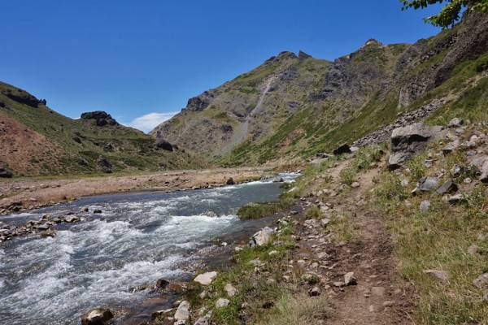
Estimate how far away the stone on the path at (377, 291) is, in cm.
683.0
